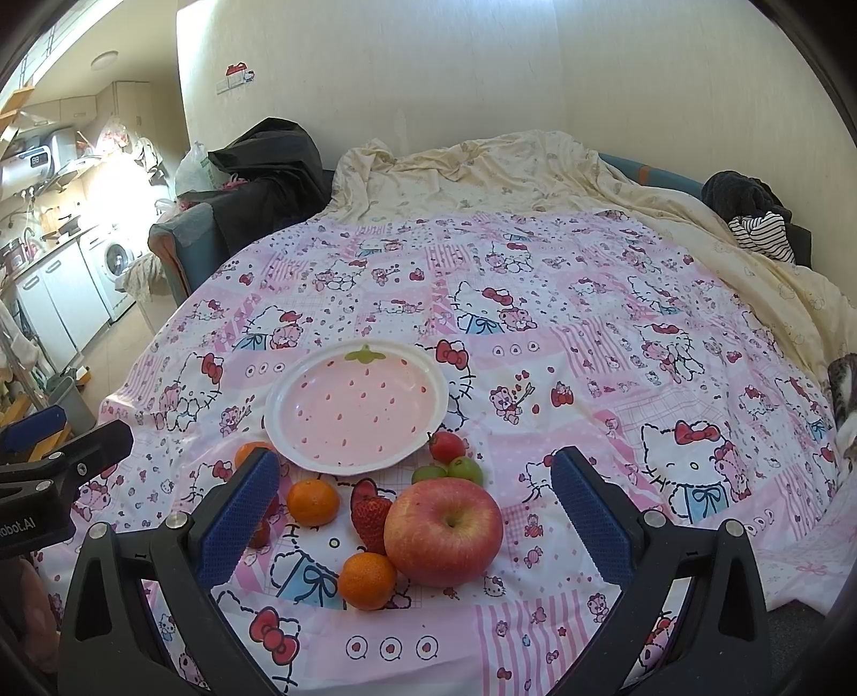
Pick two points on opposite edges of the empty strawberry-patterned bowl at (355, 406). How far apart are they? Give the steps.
Real size ≈ 19.7 cm
Edges: (265, 426), (447, 386)
Apparent size = sqrt((447 - 265)^2 + (426 - 386)^2) = 186 px
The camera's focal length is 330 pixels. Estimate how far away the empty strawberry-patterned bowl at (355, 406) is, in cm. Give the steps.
Depth = focal length * real size / apparent size = 330 * 19.7 / 186 = 35.0 cm
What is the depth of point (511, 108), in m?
1.25
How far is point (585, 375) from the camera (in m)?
0.34
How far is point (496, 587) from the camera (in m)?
0.19
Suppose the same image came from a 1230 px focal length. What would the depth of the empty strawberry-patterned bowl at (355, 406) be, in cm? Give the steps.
Depth = focal length * real size / apparent size = 1230 * 19.7 / 186 = 130.3 cm
